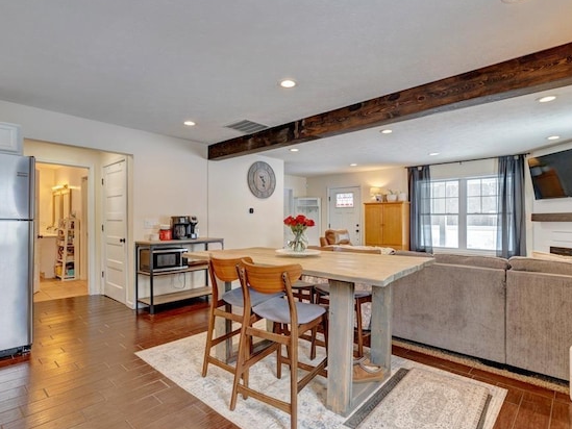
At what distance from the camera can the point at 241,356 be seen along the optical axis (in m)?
1.99

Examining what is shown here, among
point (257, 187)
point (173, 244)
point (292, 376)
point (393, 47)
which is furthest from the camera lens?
point (257, 187)

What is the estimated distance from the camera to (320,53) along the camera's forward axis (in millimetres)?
2411

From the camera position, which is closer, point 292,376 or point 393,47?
point 292,376

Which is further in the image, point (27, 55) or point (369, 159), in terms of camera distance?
point (369, 159)

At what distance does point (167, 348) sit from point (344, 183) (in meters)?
6.53

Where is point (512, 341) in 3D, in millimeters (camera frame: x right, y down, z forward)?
(1770, 993, 2453)

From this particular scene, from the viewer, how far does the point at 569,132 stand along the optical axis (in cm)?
456

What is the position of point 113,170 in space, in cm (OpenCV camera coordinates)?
(-262, -67, 475)

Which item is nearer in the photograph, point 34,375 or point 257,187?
point 34,375

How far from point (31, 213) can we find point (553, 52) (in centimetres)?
456

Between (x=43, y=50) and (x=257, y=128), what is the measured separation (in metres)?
2.42

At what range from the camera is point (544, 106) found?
353cm

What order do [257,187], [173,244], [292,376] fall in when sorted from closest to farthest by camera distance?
[292,376] → [173,244] → [257,187]

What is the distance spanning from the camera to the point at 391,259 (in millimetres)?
2440

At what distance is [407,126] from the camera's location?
14.0 feet

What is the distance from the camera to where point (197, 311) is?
168 inches

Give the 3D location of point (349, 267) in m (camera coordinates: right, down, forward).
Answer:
(0.41, 0.35, 2.05)

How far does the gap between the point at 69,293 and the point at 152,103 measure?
12.5 feet

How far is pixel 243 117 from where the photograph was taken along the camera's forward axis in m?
3.85

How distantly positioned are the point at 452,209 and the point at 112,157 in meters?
6.73

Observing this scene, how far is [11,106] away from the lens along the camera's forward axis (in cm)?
334

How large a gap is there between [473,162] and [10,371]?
7748mm
